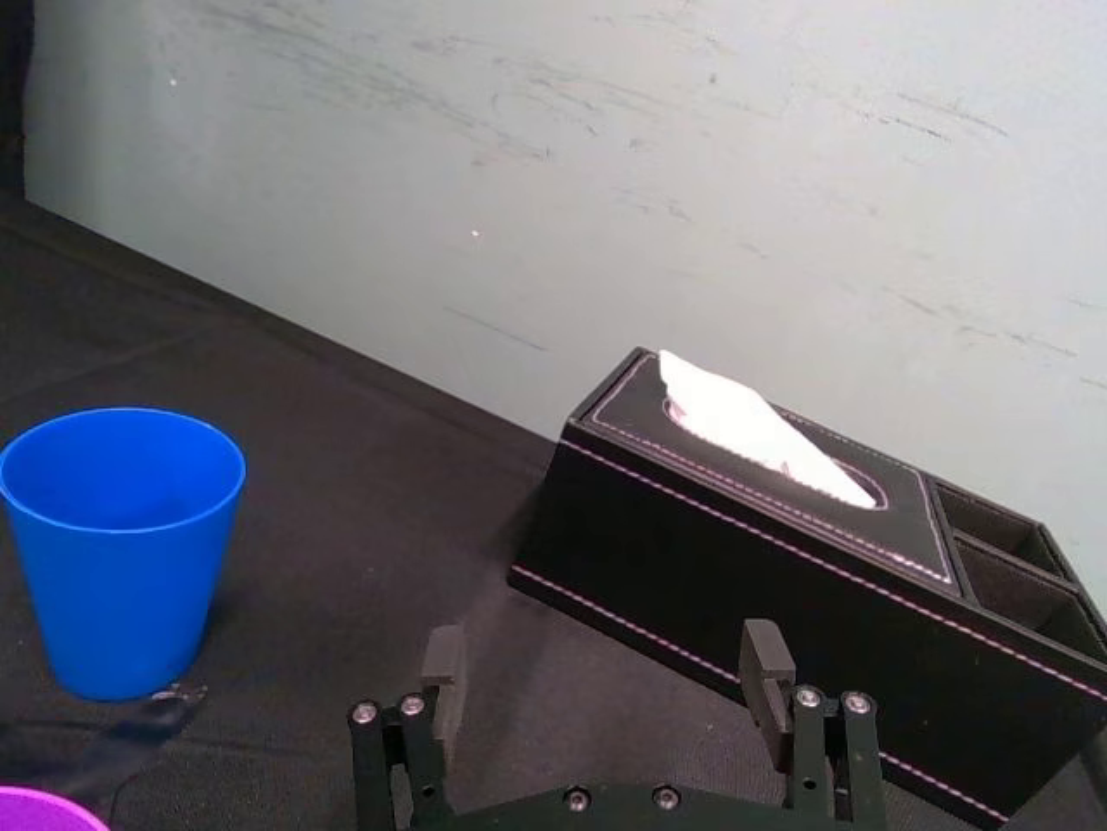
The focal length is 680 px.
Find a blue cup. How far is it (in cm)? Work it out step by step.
Position in the image: (121, 497)
Edges: (103, 408), (179, 675)
Apparent size = √((179 - 103)² + (675 - 408)²) = 278 px
True size ≈ 9.4 cm
Distance from the camera = focal length × true size / apparent size = 680 × 9.4 / 278 = 23.0 cm
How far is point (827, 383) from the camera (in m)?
0.63
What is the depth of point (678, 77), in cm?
58.7
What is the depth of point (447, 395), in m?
0.47
